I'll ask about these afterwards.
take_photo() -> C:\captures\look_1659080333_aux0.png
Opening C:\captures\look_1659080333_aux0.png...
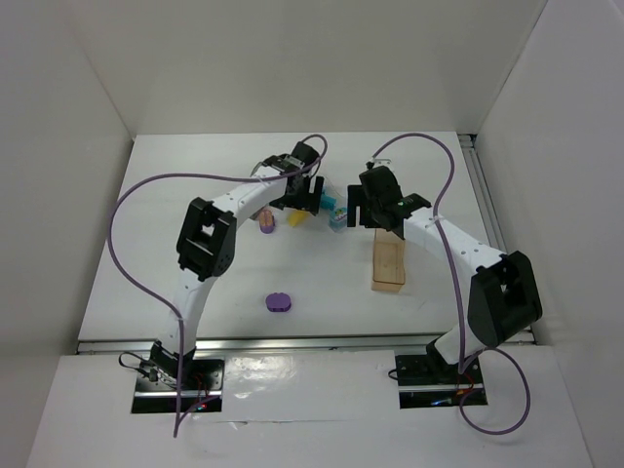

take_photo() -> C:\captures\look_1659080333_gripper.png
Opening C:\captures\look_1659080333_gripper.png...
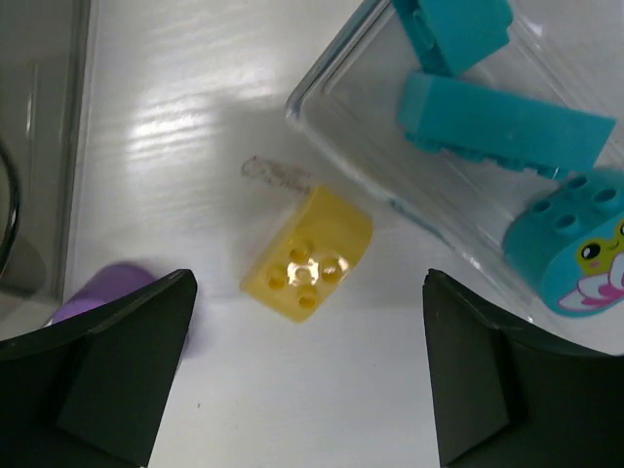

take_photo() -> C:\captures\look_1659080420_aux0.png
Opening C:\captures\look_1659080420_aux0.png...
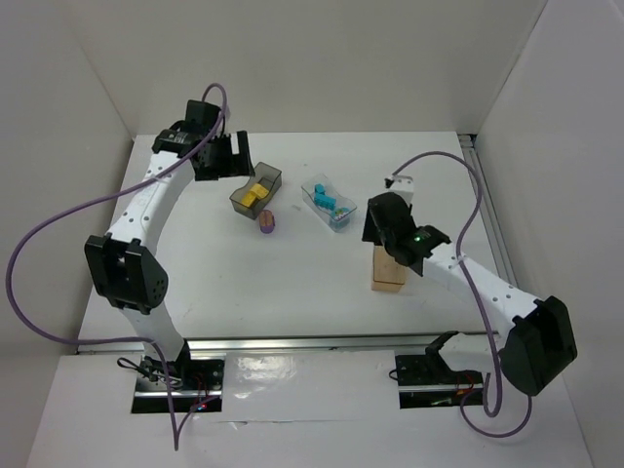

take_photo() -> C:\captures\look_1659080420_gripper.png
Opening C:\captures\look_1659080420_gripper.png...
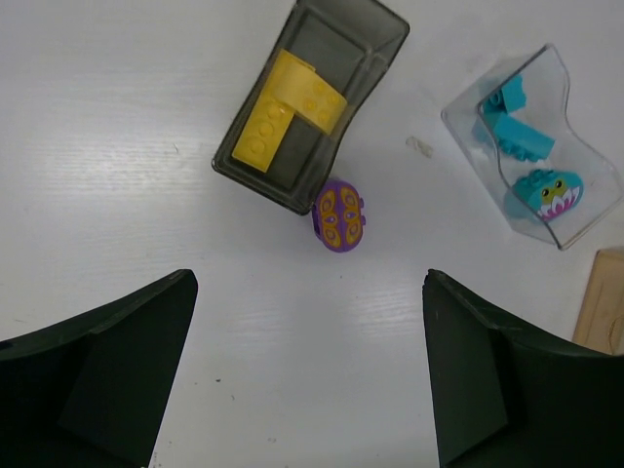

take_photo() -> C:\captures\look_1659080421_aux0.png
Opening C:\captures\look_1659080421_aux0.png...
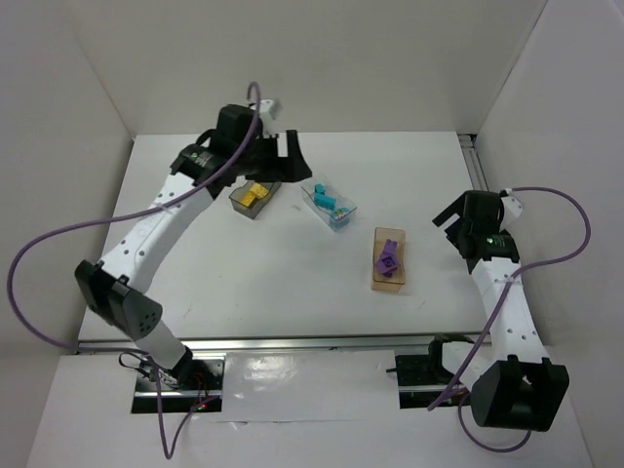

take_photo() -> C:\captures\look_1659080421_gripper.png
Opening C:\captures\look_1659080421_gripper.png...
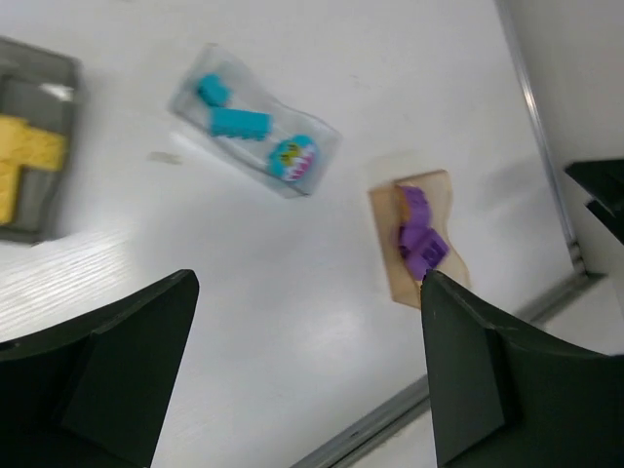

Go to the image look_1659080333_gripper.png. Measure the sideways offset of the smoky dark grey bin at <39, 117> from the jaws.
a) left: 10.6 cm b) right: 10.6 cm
a
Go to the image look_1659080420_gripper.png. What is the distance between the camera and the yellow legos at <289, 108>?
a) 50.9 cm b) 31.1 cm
b
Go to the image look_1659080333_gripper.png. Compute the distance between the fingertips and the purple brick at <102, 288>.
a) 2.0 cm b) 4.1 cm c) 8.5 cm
c
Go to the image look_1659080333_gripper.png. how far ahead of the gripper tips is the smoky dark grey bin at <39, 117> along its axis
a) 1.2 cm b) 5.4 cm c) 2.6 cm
b
